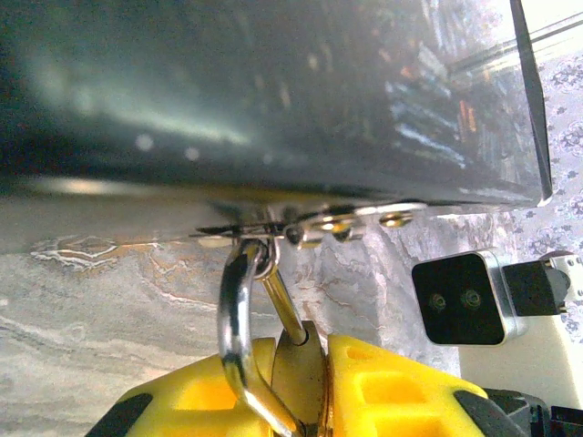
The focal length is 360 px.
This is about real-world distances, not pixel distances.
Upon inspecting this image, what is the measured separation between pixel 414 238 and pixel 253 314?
6.14 inches

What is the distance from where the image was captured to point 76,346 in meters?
0.09

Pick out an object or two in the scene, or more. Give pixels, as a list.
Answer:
- hasp [319, 219]

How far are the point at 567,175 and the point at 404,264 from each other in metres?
0.52

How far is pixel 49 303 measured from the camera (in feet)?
0.27

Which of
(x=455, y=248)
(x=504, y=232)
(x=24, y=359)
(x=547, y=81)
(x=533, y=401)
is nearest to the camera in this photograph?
(x=24, y=359)

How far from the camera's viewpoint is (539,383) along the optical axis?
5.93 inches

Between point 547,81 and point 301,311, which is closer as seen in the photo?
point 301,311

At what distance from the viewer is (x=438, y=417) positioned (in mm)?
57

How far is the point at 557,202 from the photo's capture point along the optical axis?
582 millimetres

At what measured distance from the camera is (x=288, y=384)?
82 millimetres

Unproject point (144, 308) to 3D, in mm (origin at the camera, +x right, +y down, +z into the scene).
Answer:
(-43, 25, 100)

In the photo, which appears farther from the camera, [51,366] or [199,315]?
[199,315]

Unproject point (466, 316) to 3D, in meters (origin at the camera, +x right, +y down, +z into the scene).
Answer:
(0.078, 0.044, 0.162)

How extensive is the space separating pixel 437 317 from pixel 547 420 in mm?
55

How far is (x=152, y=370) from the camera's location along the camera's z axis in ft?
0.33

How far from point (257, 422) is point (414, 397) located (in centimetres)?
2.9

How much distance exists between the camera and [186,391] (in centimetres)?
6.5
